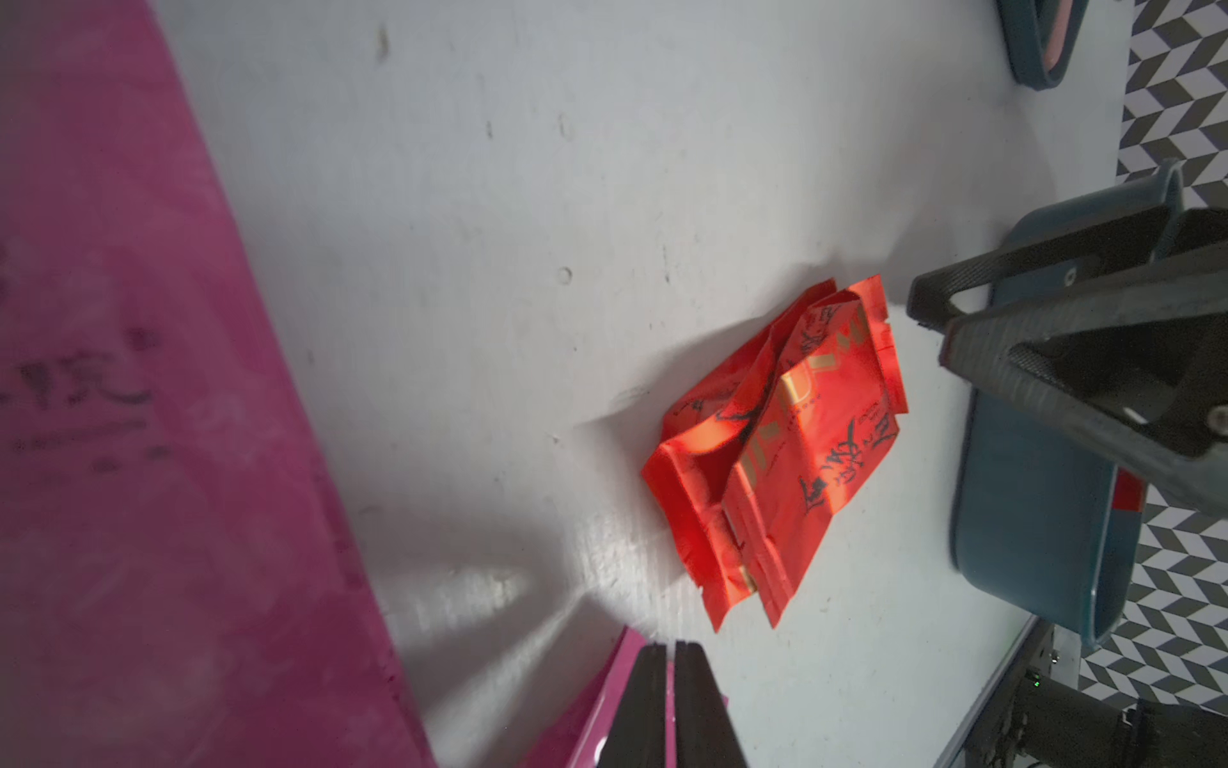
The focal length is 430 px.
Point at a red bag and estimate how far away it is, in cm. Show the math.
Position in the image: (778, 436)
Edges: (688, 571), (876, 276)
Span in pixels = √((876 − 688)² + (571 − 276)²) = 350 px
Real span ≈ 11.0 cm
Distance = focal length × real span / span in pixels = 430 × 11.0 / 350 = 13.5 cm
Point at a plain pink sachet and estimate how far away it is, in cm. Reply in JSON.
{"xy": [194, 635], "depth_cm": 6.7}
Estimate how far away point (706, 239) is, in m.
0.12
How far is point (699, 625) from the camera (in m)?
0.14
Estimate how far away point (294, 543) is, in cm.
7.3
